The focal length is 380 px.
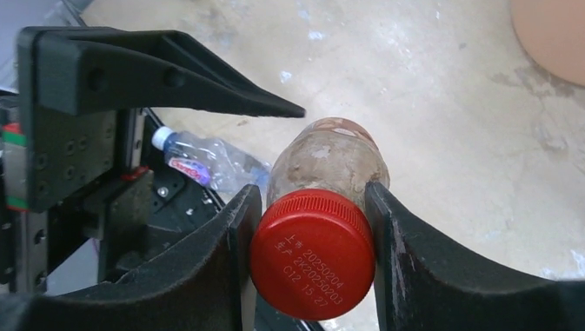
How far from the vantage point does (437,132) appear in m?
0.501

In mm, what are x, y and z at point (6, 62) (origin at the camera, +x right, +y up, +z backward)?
(-458, 165, -628)

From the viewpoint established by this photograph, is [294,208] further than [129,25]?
No

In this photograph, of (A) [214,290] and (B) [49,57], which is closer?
(A) [214,290]

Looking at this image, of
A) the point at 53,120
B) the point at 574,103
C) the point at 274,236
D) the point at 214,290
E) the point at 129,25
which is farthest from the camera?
the point at 129,25

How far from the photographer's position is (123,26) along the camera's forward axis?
0.686 metres

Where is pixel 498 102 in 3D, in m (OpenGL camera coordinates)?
(0.273, 0.084, -0.491)

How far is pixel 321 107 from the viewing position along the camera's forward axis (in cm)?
55.2

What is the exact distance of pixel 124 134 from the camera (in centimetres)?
20.3

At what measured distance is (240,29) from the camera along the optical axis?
623 mm

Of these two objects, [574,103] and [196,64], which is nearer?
[196,64]

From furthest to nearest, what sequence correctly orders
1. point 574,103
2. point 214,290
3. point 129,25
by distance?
1. point 129,25
2. point 574,103
3. point 214,290

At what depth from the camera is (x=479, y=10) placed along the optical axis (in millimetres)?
532

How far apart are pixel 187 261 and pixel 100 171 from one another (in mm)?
135

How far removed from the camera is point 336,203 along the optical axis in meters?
0.119

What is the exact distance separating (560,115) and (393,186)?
0.228 metres

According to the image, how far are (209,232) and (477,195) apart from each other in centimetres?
44.6

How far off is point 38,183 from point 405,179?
1.384 feet

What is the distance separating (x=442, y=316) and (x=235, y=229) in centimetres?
6.1

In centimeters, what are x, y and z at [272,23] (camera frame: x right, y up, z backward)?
(-3.1, 22.4, -61.1)

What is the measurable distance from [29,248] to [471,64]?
0.531 metres

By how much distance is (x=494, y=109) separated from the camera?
49.0 centimetres

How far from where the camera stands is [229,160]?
55.4 cm
